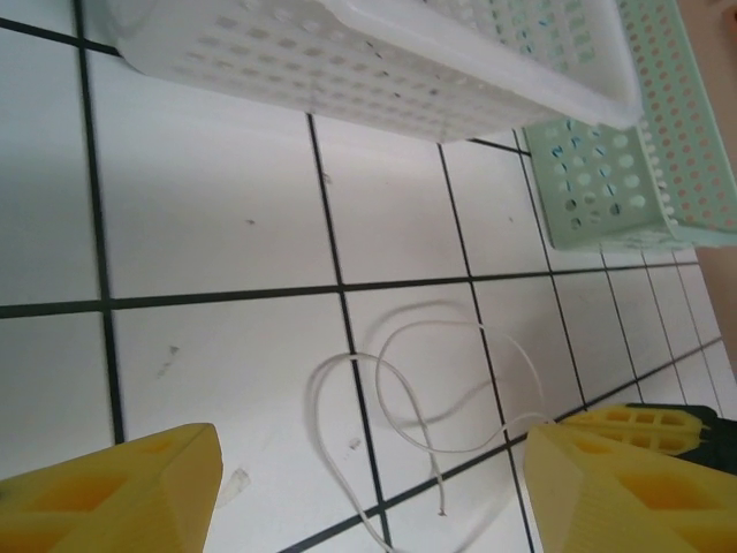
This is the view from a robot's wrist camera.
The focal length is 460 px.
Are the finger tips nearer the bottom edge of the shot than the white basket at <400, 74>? yes
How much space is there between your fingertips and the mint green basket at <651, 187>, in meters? 0.286 m
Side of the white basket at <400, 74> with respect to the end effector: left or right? right
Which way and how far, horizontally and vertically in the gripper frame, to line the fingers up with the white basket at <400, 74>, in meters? 0.011 m right and 0.065 m up
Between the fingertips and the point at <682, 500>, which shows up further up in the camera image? the fingertips
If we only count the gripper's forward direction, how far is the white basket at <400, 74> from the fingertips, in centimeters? 12.6 cm
